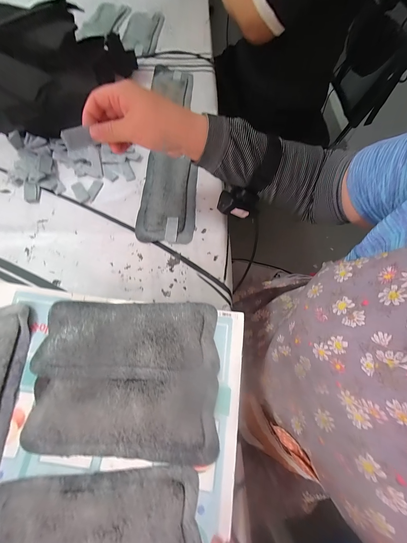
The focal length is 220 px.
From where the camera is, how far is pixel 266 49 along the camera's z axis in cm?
87.3

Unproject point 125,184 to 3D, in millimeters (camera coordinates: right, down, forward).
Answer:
(-148, -164, 414)

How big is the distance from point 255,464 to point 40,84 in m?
0.81

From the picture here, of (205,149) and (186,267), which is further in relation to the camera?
(186,267)

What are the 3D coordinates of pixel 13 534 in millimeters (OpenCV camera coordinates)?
(-196, 272, 226)

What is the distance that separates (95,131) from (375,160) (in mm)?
332

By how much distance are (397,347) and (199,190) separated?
360 mm

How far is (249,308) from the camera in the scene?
1.694 ft

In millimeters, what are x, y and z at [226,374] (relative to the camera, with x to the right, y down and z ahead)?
(30, 131, 276)

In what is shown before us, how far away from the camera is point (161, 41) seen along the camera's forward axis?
62.0 cm

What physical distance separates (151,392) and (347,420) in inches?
8.36

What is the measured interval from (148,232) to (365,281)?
0.31 metres

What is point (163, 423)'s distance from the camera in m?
0.26

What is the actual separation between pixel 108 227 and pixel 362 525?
1.531ft

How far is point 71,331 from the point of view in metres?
0.29

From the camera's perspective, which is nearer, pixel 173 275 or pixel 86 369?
pixel 86 369

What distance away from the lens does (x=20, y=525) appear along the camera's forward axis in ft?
0.75

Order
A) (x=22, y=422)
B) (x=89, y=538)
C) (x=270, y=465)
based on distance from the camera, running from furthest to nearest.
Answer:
1. (x=270, y=465)
2. (x=22, y=422)
3. (x=89, y=538)

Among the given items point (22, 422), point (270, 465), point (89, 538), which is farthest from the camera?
point (270, 465)

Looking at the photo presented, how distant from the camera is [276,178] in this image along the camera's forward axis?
31.7 cm

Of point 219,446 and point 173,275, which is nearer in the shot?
point 219,446

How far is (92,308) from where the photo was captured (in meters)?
0.30

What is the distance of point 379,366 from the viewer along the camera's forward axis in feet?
0.61
